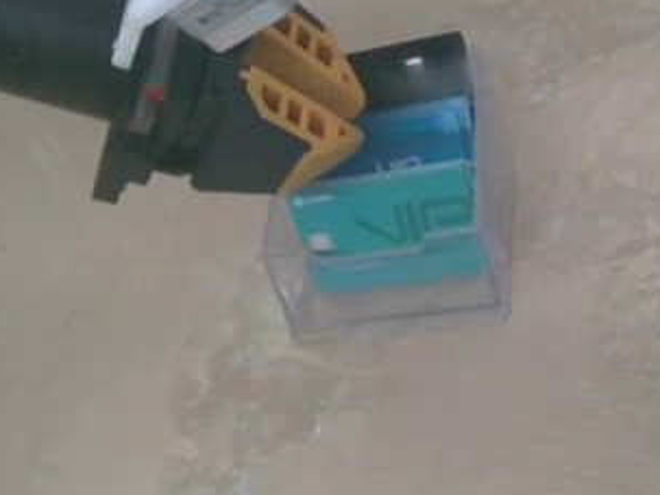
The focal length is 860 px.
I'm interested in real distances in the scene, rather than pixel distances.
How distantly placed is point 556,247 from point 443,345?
71 millimetres

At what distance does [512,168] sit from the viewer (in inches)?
17.11

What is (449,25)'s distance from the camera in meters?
0.53

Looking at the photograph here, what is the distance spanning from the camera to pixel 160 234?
0.51 metres

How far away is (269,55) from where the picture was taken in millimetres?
347

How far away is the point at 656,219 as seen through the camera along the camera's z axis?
380 millimetres

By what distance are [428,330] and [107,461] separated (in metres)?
0.17

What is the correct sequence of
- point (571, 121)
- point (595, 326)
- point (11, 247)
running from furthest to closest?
point (11, 247), point (571, 121), point (595, 326)

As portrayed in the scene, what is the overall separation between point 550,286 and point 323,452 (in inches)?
4.90

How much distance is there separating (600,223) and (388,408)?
13.0 centimetres

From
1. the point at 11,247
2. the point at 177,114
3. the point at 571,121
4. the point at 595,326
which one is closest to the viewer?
the point at 177,114

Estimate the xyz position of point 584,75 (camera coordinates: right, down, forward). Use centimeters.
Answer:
(13.9, -9.4, 45.7)

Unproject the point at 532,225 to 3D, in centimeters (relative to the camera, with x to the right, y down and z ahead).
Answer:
(9.8, -1.0, 40.6)

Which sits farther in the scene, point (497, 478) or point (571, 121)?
point (571, 121)

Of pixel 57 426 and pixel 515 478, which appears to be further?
pixel 57 426

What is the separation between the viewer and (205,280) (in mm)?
472

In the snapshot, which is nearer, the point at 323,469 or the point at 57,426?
the point at 323,469

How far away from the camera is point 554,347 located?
0.36 metres

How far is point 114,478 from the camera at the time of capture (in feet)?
1.35

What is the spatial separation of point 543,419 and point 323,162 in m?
0.14

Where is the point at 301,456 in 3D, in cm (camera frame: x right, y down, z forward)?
(-1.2, 9.1, 37.7)

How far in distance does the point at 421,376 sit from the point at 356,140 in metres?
0.11

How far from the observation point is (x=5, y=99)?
697mm
